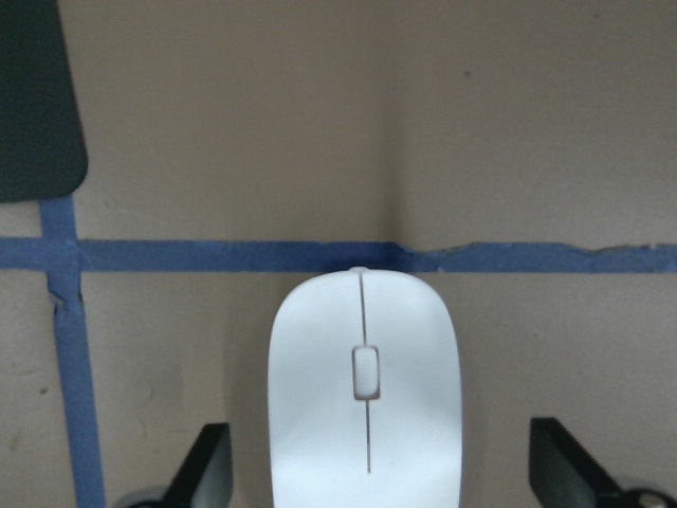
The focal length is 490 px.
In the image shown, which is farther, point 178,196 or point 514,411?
point 514,411

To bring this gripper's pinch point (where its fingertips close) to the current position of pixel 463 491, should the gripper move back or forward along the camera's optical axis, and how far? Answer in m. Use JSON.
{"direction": "forward", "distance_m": 0.019}

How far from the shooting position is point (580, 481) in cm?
11.4

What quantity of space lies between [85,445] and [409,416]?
0.362 ft

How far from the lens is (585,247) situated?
0.526 ft

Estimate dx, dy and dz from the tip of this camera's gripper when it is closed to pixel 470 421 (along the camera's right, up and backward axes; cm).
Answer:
(3.4, -0.1, -1.3)

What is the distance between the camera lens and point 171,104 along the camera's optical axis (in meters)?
0.14

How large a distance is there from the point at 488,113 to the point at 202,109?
0.279 ft

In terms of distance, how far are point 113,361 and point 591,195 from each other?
0.16 m

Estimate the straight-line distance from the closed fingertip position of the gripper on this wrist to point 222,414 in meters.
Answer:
0.05

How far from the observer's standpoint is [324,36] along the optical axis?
14.1 centimetres

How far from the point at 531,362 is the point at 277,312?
0.09 metres

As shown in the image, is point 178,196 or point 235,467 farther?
point 235,467

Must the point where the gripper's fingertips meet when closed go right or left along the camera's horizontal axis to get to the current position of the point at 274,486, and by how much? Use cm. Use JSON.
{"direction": "left", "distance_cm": 3.2}

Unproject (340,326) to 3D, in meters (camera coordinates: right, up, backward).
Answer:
(0.000, -0.021, -0.143)

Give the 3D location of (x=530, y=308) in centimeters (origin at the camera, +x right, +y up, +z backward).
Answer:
(6.3, -1.8, -16.4)

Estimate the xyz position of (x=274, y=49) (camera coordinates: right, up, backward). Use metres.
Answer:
(-0.019, 0.059, -0.141)

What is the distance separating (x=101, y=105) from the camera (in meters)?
0.14

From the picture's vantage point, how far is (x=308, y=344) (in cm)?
14.3

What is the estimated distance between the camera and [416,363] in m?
0.14

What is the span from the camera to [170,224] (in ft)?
0.49

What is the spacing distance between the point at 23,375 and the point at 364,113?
0.450 ft

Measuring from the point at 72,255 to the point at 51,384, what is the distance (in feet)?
0.15

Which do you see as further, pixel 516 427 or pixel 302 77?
pixel 516 427

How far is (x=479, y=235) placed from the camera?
15.7 cm
